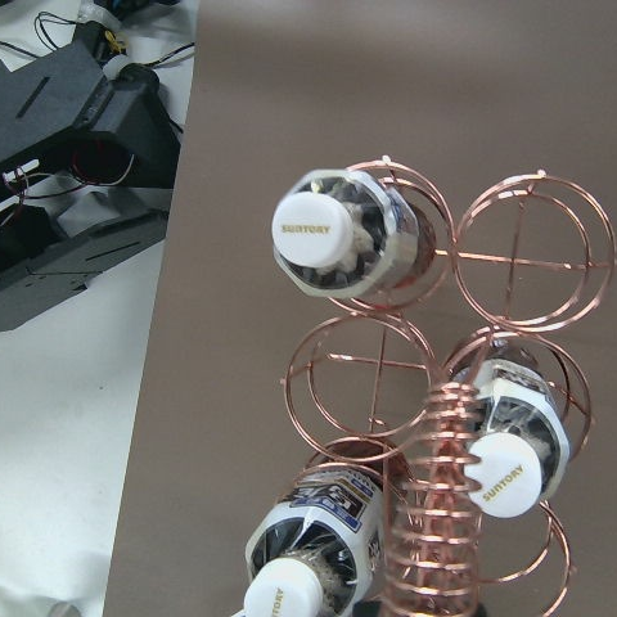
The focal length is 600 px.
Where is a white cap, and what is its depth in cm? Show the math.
Position in the image: (508, 472)
Edges: (477, 480), (541, 466)
Size in pixels = √((541 - 477)² + (480 - 466)²) = 66 px
Actual size ≈ 3.0 cm
Distance = focal length × actual size / size in pixels = 600 × 3.0 / 66 = 27.3 cm
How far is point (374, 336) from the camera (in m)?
0.481
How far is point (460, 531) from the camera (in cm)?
28.5
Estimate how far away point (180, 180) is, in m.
0.499
